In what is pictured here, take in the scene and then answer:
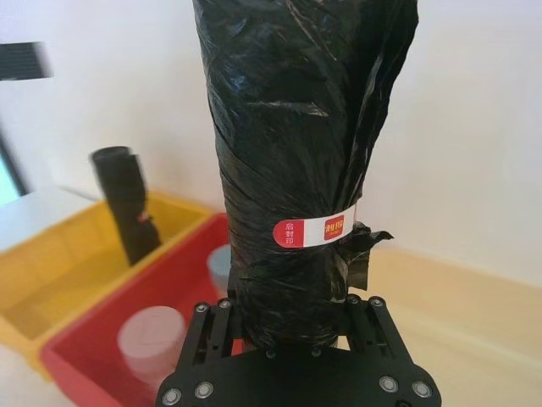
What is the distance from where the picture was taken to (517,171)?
24.8 centimetres

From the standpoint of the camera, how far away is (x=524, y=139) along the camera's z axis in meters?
0.236

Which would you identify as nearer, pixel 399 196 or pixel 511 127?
pixel 511 127

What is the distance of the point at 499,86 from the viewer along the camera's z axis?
0.750 feet

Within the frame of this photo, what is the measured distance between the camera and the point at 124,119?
1.600 ft

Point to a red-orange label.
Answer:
[313,230]

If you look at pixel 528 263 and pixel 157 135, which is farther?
pixel 157 135

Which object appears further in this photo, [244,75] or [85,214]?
[85,214]

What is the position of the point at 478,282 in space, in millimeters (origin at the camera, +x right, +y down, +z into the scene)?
(190, 72, 300)

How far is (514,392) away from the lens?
0.924 ft

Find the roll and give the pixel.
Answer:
(305,127)

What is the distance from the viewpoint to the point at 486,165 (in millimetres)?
257

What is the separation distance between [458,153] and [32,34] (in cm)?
59.9

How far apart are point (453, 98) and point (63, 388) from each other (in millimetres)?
359

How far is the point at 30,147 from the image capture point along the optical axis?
2.243ft

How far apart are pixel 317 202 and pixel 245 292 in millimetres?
52

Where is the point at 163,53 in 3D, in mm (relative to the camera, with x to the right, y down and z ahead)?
(-120, -170, 377)

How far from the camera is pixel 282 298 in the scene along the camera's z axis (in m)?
0.116

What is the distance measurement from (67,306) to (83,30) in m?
0.356
